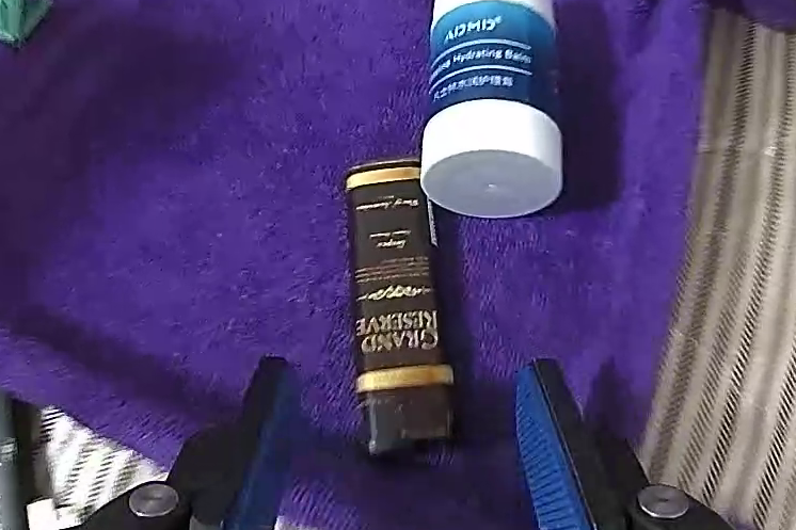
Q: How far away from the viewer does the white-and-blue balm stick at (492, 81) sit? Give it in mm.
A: About 158mm from the camera.
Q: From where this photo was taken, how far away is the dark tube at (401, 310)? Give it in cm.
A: About 15.9cm.
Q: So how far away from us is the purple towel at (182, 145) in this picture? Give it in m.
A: I'd estimate 0.201m.
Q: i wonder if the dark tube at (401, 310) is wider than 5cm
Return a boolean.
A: false
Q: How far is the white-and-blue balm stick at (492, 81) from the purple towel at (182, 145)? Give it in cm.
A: Roughly 10.3cm.
